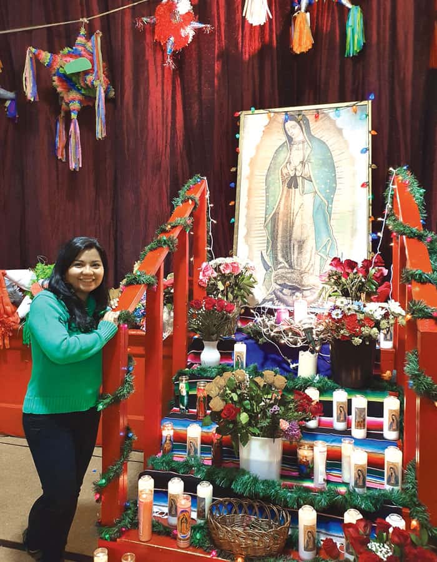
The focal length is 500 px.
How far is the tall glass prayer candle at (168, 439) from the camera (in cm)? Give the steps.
Opposite edges: (167, 422), (167, 454)
Real size ≈ 14.9 cm
Size in pixels = 454 - 422 = 32 px
Distance from the camera = focal length · real size / size in pixels = 500 · 14.9 / 32 = 232.8 cm
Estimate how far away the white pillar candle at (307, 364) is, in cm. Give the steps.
Opposite edges: (307, 350), (307, 378)
Real size ≈ 13.9 cm
Size in pixels = 378 - 350 = 28 px
Distance from the camera = focal length · real size / size in pixels = 500 · 13.9 / 28 = 248.2 cm
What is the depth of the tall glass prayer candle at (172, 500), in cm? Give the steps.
Opposite edges: (175, 477), (175, 526)
Real size ≈ 19.4 cm
Size in pixels = 526 - 477 = 49 px
Distance from the camera = focal length · real size / size in pixels = 500 · 19.4 / 49 = 198.0 cm
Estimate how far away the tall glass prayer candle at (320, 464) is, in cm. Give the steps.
Opposite edges: (320, 440), (319, 488)
Real size ≈ 19.1 cm
Size in pixels = √((320 - 319)² + (488 - 440)²) = 48 px
Distance from the camera = focal length · real size / size in pixels = 500 · 19.1 / 48 = 199.0 cm
